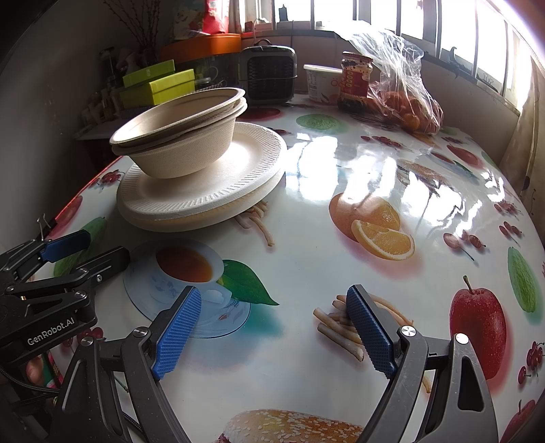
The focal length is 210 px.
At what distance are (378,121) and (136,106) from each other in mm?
663

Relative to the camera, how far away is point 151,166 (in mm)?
140

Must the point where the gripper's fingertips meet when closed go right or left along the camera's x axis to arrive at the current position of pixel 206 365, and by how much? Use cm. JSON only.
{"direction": "left", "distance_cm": 3.7}

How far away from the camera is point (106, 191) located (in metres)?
0.208

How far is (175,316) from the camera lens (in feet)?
0.263

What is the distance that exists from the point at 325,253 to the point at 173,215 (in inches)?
4.22

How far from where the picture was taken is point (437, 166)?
9.14 inches

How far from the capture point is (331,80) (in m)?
0.359

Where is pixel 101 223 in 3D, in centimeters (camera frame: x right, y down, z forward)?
(-18.3, -0.8, 17.0)

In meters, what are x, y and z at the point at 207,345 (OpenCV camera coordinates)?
(-0.036, 0.064, 0.101)

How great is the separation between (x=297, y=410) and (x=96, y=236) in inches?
8.91

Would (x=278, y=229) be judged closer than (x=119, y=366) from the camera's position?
No

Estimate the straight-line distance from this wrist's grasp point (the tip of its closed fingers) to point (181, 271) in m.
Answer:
0.065

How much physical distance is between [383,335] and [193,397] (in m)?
0.099

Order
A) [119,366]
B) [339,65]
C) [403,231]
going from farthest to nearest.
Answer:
[339,65] > [403,231] > [119,366]

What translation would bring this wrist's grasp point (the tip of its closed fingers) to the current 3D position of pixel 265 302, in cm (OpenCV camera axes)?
(-0.5, 0.5, -1.0)

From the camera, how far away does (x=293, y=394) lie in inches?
3.25

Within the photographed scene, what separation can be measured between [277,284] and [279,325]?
27 millimetres

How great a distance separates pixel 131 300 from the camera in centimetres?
11.7

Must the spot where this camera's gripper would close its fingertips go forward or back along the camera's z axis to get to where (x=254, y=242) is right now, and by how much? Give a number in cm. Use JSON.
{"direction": "forward", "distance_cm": 1.9}

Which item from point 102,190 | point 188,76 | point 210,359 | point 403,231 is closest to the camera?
point 210,359

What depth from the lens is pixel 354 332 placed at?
0.337 ft

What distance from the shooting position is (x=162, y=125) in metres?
0.191

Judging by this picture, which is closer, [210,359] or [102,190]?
[210,359]

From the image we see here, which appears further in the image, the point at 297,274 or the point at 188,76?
the point at 188,76

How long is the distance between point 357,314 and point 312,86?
0.482m

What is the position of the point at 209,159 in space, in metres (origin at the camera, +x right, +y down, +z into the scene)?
(-0.052, -0.060, 0.163)
